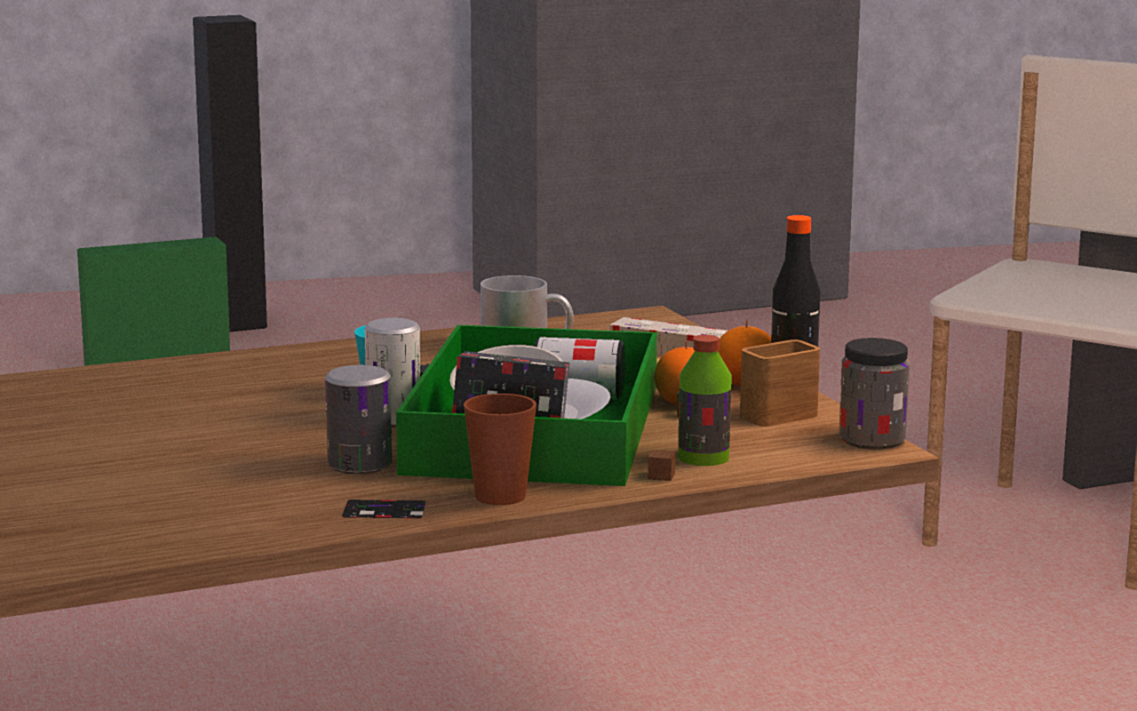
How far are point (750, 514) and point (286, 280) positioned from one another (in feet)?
7.014

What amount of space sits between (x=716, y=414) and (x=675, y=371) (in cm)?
20.8

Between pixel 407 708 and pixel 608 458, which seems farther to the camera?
pixel 407 708

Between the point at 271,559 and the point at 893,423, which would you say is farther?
the point at 893,423

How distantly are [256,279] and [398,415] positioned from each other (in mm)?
2932

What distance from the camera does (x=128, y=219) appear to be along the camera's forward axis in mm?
5608

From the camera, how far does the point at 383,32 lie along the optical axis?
5.624 m

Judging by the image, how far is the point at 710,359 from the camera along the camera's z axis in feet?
7.853

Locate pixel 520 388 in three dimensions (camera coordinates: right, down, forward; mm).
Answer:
(-55, 38, 2381)

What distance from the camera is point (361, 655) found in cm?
336.5

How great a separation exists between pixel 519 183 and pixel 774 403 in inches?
109.01

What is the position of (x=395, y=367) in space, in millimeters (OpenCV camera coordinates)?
(-208, 14, 2524)

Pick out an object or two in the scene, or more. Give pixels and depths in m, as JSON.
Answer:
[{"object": "box", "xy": [512, 380], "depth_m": 2.381}, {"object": "cup", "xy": [500, 445], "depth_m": 2.259}]

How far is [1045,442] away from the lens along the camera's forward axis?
4.423 m

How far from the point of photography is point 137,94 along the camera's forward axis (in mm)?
5524

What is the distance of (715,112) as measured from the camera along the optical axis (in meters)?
5.281

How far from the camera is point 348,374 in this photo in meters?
2.377

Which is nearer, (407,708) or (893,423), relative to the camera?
(893,423)
